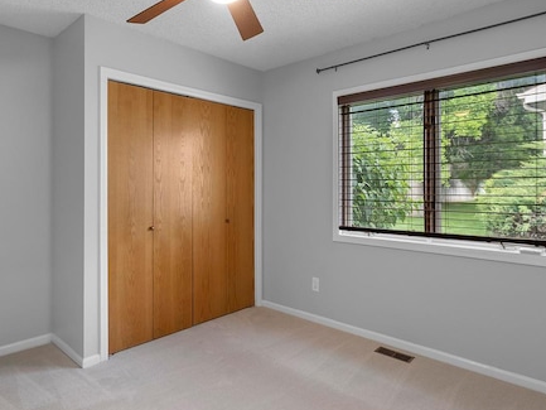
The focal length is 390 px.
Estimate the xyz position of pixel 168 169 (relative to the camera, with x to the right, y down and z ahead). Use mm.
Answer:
(-858, -290, 3115)

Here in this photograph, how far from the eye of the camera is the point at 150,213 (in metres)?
3.00

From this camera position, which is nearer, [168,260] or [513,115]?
[513,115]

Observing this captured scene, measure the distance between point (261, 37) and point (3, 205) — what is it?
233 cm

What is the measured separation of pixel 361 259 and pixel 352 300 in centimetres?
36

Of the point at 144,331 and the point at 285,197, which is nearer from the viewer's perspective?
the point at 144,331

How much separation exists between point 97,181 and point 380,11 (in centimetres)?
225

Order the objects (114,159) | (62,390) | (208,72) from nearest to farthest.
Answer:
(62,390) → (114,159) → (208,72)

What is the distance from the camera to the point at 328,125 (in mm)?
3455

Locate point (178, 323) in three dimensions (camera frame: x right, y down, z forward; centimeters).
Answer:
(-79, 98, 324)

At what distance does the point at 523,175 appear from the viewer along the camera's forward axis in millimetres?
2645

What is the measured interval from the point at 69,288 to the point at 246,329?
1.45 m

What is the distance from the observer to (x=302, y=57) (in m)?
3.56

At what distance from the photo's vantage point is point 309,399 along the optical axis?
2.37m

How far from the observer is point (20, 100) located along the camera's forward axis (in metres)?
2.74

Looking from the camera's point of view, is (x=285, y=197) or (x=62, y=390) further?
(x=285, y=197)

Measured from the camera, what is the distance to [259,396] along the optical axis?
2359 mm

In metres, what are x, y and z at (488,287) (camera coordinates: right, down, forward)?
(1.38, 0.52, 2.74)

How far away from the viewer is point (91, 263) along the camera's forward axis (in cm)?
263

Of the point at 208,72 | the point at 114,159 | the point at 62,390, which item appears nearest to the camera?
the point at 62,390

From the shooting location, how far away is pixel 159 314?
10.1ft

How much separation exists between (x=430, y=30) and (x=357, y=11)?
61 cm

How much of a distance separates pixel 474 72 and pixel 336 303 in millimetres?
2041
